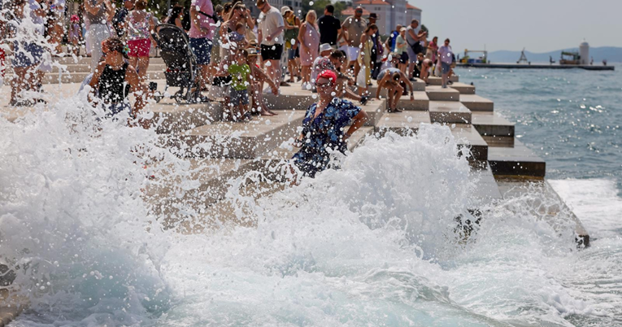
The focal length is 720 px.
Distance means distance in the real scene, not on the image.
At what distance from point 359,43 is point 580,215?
7.11m

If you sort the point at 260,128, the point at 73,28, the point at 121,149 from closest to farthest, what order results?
the point at 121,149
the point at 260,128
the point at 73,28

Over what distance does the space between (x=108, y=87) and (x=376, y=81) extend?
43.3 ft

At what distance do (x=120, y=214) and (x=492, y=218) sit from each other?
173 inches

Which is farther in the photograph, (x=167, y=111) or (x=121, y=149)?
(x=167, y=111)

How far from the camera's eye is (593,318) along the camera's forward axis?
18.3 ft

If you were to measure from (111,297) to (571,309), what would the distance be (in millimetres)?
3484

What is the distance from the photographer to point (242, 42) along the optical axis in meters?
10.4

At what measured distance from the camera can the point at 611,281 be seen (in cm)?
661

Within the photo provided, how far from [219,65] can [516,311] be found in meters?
6.99

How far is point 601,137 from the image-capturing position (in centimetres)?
2380

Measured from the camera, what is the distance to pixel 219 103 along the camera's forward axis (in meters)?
10.6

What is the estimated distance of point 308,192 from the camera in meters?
6.97

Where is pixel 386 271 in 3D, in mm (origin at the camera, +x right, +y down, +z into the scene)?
(588, 838, 5586)

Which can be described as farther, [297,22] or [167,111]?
[297,22]

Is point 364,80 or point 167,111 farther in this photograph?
point 364,80

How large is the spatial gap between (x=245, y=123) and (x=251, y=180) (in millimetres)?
2062

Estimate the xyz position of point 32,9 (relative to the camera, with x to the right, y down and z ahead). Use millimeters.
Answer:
(-3534, -1958, 9125)

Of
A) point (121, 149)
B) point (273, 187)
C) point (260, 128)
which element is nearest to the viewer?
point (121, 149)

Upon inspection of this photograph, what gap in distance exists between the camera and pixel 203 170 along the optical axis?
7.71m

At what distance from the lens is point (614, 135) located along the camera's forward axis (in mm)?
24516

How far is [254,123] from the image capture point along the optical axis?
1027cm

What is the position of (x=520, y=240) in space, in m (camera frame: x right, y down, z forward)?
(2.18, 0.80, 7.48)
